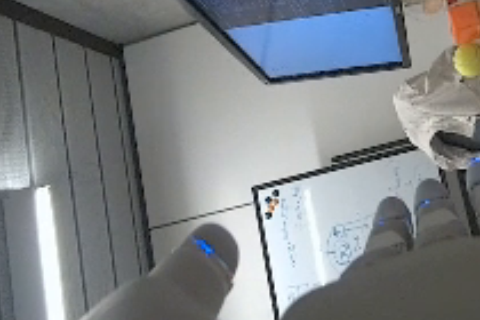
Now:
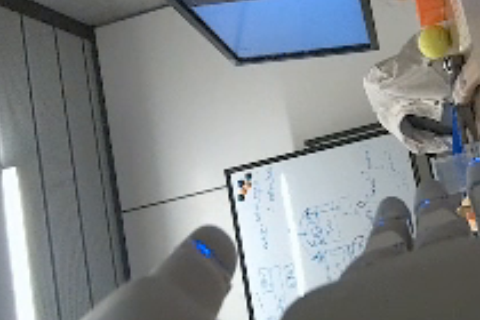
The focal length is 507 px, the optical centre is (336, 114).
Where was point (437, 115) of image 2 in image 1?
[469, 131]
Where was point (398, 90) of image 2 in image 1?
[430, 106]
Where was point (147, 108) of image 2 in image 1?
[174, 125]
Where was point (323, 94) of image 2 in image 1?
[353, 112]
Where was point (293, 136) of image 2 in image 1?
[320, 153]
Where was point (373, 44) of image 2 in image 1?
[405, 62]
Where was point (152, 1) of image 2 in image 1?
[179, 19]
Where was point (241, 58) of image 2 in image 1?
[272, 78]
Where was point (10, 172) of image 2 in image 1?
[42, 189]
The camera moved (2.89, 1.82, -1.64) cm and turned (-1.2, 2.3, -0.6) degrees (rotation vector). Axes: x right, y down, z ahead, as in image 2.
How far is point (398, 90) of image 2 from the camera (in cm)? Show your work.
Match in image 1: (430, 106)
Lens distortion: small
Without the rotation = (430, 106) rotated by (1.2, -2.3, 0.6) degrees = (409, 96)
Disparity in x = 409 - 398 = 11 px
Pixels from centre = 409 - 336 = 73 px
Depth = (focal length * move right - pixels from centre * move ahead) / disparity = (507 * 2.89 - 73 * (-1.64)) / 11 = (1465.23 - (-119.72)) / 11 = 1584.95 / 11 = 144.1 cm
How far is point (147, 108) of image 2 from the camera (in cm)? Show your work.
Match in image 1: (174, 125)
Lens distortion: small
Without the rotation = (174, 125) rotated by (1.2, -2.3, 0.6) degrees = (151, 113)
Disparity in y = 113 - 108 = 5 px, too small to triangulate
Estimated depth: about 250.0 cm
